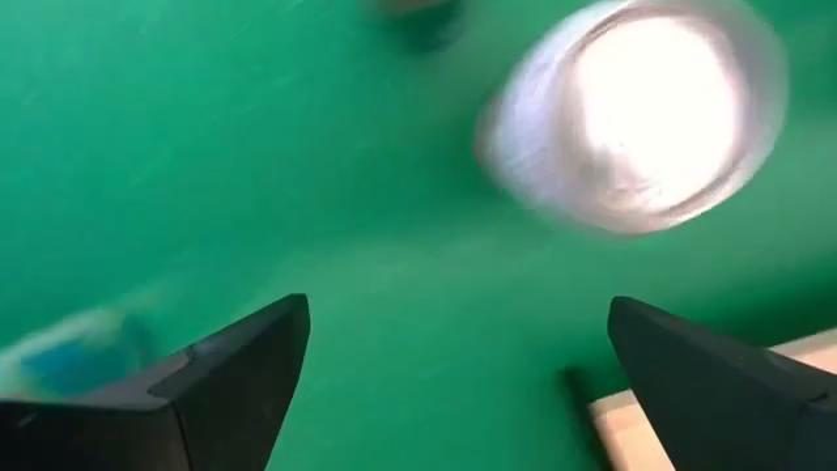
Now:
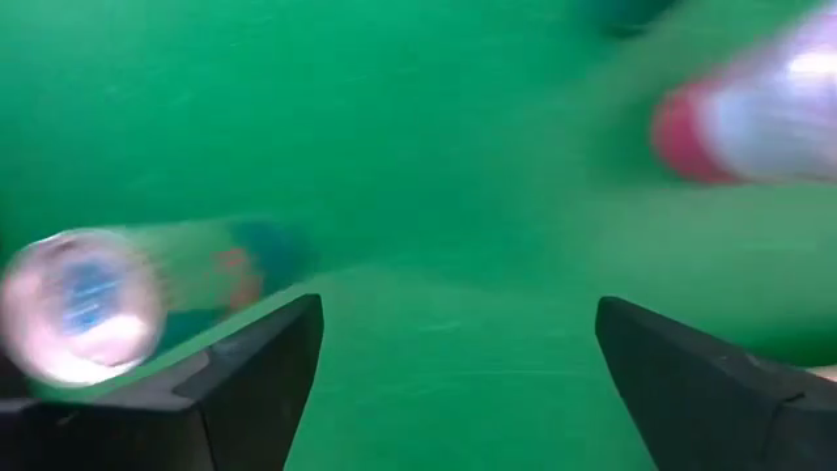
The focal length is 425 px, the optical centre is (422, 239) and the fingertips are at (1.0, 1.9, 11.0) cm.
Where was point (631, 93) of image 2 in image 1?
[447, 113]
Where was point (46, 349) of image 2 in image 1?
out of view
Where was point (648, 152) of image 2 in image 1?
[476, 170]
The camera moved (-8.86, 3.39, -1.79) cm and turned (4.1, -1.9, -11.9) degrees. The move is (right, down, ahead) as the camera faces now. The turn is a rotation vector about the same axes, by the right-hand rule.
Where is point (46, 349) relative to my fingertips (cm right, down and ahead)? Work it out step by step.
In image 1: out of view, so can't triangulate
Depth ≈ 14.6 cm
Right of the camera ≈ -13.1 cm
Down from the camera ≈ 3.8 cm
Offset = (right, down, depth) − fingertips = (-13.1, 3.8, 14.6) − (1.0, 1.9, 11.0) = (-14.1, 1.9, 3.6) cm
Would the fingertips close on that exact spot? no
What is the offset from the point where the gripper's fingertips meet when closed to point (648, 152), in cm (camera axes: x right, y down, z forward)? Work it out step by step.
In image 1: (476, 170)
Lens distortion: small
With the camera's turn undone = (476, 170) rotated by (-4.1, 1.9, 11.9) degrees = (500, 214)
Shift in x = 500 − 648 = -148 px
Pixels from centre = 500 − 422 = 78 px
Depth = (focal length × move right − pixels from centre × move ahead) / shift = (425 × (-8.86) − 78 × (-1.79)) / (-148) = (-3765.5 − (-139.62)) / (-148) = -3625.88 / (-148) = 24.5 cm
Right of the camera = (x − centre x) × depth / focal length = (648 − 422) × 24.5 / 425 = 13.0 cm
Down from the camera = (y − centre y) × depth / focal length = (152 − 239) × 24.5 / 425 = -5.0 cm
Offset = (right, down, depth) − fingertips = (13.0, -5.0, 24.5) − (1.0, 1.9, 11.0) = (12.0, -6.9, 13.5) cm
Would the fingertips close on that exact spot? no
